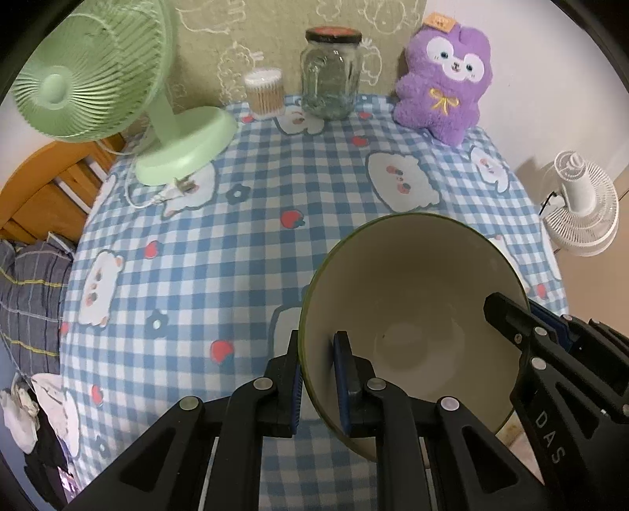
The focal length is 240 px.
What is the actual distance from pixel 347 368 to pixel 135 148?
0.471 metres

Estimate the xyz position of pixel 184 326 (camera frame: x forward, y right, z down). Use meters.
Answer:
(0.196, -0.123, 0.048)

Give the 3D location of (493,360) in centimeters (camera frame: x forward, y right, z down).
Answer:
(11.3, 10.9, 5.3)

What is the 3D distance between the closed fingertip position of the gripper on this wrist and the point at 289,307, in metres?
0.079

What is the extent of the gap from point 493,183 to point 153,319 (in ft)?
1.528

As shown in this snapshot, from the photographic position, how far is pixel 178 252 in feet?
0.733

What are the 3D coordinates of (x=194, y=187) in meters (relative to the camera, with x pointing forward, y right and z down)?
(0.255, -0.150, -0.107)

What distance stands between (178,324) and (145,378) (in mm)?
69

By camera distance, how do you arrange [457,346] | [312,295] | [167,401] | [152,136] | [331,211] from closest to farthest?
[312,295], [457,346], [167,401], [331,211], [152,136]

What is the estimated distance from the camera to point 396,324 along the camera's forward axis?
0.489 ft

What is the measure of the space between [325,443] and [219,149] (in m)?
0.354

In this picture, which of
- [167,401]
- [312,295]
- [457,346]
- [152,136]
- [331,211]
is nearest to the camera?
[312,295]

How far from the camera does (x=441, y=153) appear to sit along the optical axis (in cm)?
28.8

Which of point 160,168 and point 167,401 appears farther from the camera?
point 160,168

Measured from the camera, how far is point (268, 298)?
0.683 feet

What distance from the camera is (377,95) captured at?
13.14 inches

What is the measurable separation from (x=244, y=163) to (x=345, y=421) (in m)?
0.292

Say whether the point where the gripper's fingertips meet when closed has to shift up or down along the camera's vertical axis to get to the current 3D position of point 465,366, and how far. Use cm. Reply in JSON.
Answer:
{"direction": "down", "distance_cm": 2.6}

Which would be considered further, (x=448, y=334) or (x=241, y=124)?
(x=241, y=124)

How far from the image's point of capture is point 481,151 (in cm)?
29.4

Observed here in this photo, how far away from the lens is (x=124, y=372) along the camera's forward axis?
0.174 m

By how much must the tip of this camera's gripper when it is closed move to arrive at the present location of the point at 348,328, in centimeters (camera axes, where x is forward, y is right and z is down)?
(0.5, 1.8, -0.4)

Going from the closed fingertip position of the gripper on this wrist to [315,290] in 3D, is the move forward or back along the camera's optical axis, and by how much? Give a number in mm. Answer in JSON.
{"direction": "back", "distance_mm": 24}

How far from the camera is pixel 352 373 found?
3.35 inches

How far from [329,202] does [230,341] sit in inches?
6.64

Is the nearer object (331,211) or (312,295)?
(312,295)

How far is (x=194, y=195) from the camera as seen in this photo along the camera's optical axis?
0.822 ft
